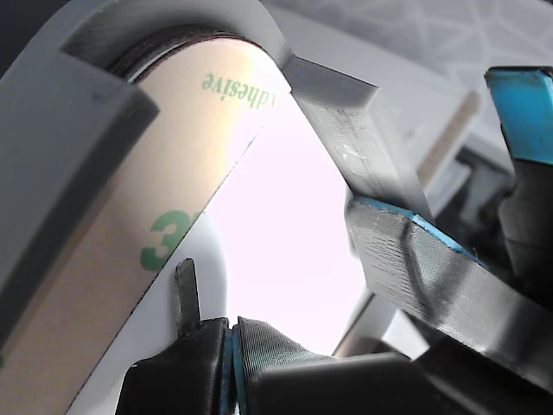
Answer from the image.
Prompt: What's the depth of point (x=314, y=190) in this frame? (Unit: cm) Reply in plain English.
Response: The distance between the lens and point (x=314, y=190) is 13.7 cm.

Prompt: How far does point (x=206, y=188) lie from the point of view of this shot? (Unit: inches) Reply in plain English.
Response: The range from the camera to point (x=206, y=188) is 4.1 in.

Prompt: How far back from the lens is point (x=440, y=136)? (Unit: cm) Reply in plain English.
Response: Along the camera's viewing axis, point (x=440, y=136) is 174.9 cm out.

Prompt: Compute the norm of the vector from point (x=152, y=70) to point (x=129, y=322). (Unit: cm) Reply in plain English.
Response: The distance from point (x=152, y=70) to point (x=129, y=322) is 4.8 cm.

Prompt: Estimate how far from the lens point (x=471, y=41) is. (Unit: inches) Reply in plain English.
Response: The camera is separated from point (x=471, y=41) by 80.8 in.

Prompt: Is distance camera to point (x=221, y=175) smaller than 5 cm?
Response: no

